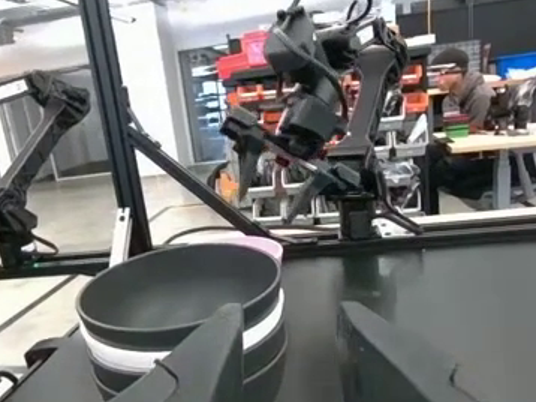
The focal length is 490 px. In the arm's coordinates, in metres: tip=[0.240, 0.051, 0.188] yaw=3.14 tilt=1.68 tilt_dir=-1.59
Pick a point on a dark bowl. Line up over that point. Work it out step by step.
Dark bowl: at (151, 297)
Where the gripper would land: below the picture
Error right in the picture: about -0.100 m
Error up in the picture: about 0.293 m
Picture right, in the arm's axes = (cos(yaw), sin(yaw)) = (cos(3.14), sin(3.14)) = (-1.000, 0.002)
Picture up, in the arm's axes = (-sin(yaw), cos(yaw)) = (-0.002, -1.000)
Move = error right * picture right + error up * picture up = -0.100 * (-1.000, 0.002) + 0.293 * (-0.002, -1.000) = (0.099, -0.293) m
Target = tip + move = (0.240, 0.051) + (0.099, -0.293) = (0.339, -0.242) m
Length of the move = sqrt(0.099^2 + (-0.293)^2) = 0.309 m
Lined up before moving (within 0.02 m)? 0.309 >= 0.02, so no
